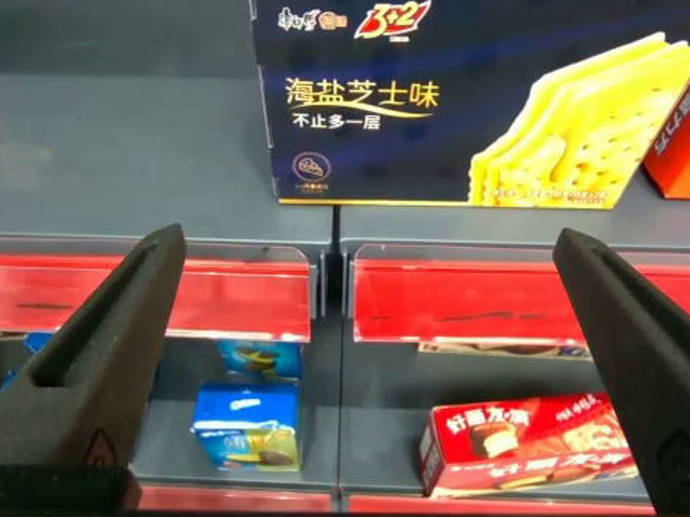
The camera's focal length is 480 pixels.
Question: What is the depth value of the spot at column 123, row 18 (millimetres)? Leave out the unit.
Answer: 335

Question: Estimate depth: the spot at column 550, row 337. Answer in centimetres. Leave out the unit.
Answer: 22

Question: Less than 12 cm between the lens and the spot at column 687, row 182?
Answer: nope

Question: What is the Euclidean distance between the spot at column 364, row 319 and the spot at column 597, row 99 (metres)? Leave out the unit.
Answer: 0.13

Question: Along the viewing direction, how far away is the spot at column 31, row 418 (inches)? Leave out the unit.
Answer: 3

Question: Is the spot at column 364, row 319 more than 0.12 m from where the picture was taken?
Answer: yep

